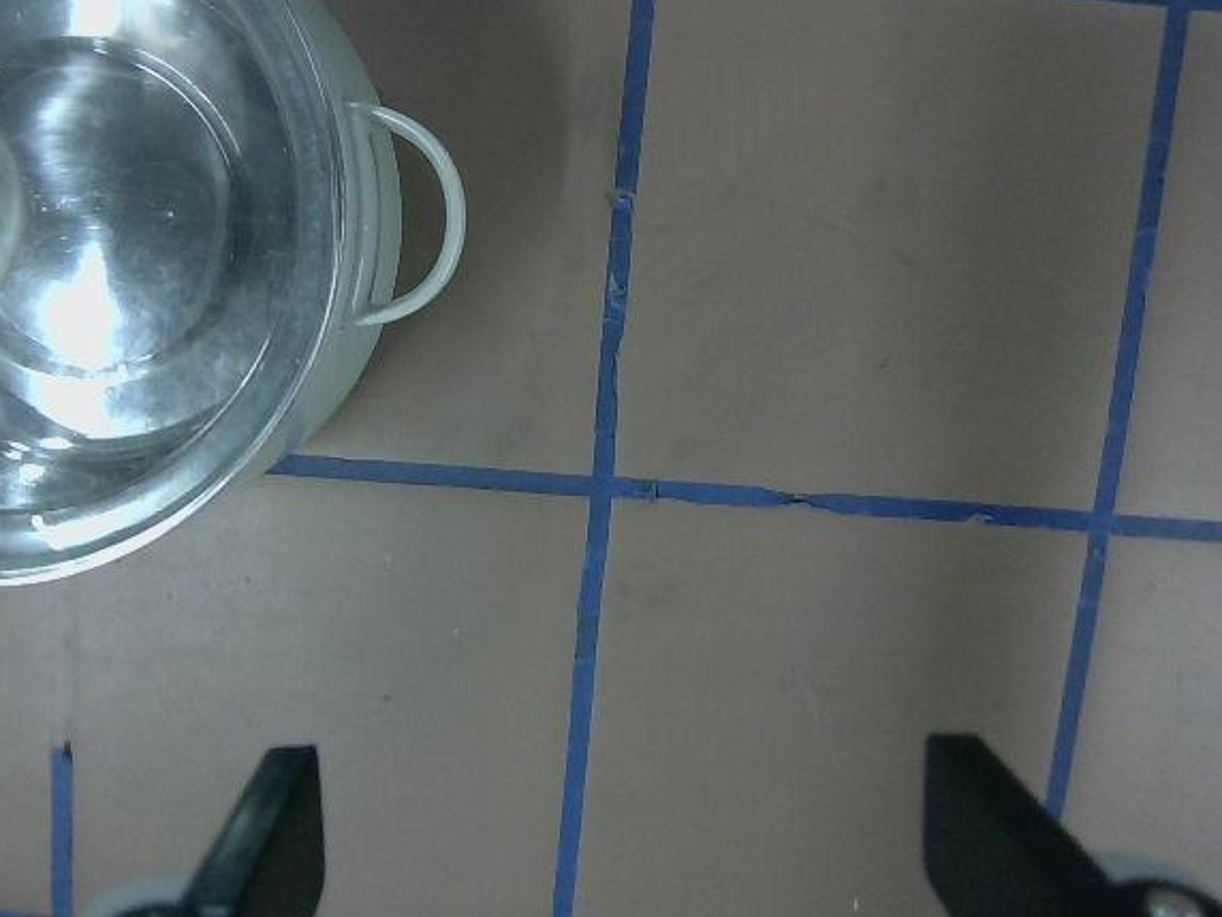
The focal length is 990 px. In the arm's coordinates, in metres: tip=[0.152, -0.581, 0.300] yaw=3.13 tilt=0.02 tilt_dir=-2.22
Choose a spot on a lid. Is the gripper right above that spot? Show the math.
Lid: at (99, 178)
Where the gripper would land: (564, 480)
Offset right in the picture ≈ -0.182 m
Offset up in the picture ≈ 0.131 m
Picture right, in the arm's axes = (cos(yaw), sin(yaw)) = (cos(3.13), sin(3.13)) = (-1.000, 0.012)
Picture up, in the arm's axes = (-sin(yaw), cos(yaw)) = (-0.012, -1.000)
Move = offset right · picture right + offset up · picture up = -0.182 · (-1.000, 0.012) + 0.131 · (-0.012, -1.000) = (0.180, -0.133) m
New position = tip + move = (0.152, -0.581) + (0.180, -0.133) = (0.332, -0.714) m
Length of the move = √(0.180² + (-0.133)²) = 0.224 m
Lined up (within 0.02 m)? 0.224 ≥ 0.02, so no
